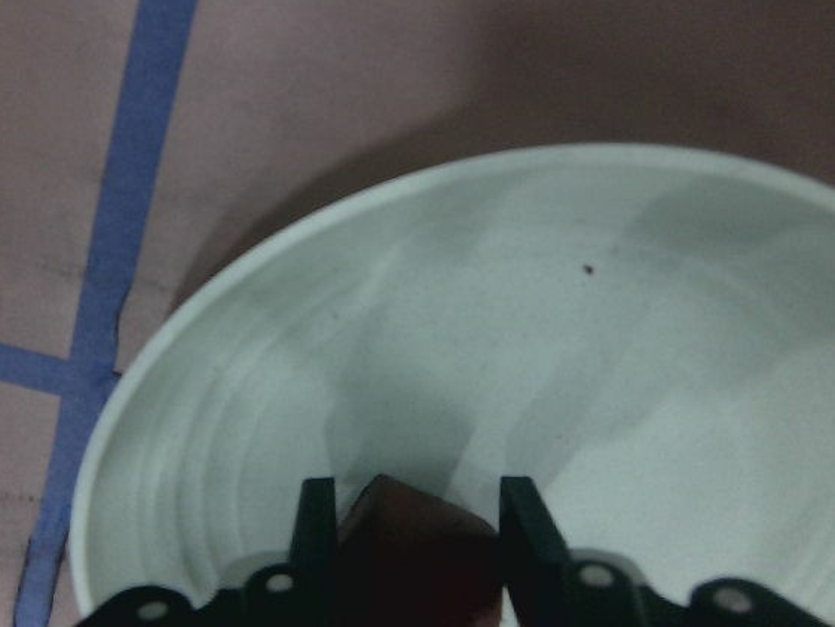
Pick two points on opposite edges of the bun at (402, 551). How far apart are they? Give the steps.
True size ≈ 3.2 cm
Opposite edges: (343, 551), (492, 551)
Apparent size = 492 - 343 = 149 px
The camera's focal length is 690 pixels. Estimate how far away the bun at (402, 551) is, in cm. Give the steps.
Depth = focal length · true size / apparent size = 690 · 3.2 / 149 = 14.8 cm
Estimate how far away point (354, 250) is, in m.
0.130
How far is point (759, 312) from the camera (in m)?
0.144
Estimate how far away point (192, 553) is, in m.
0.168
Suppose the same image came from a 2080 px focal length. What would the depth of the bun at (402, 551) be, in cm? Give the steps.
Depth = focal length · true size / apparent size = 2080 · 3.2 / 149 = 44.7 cm
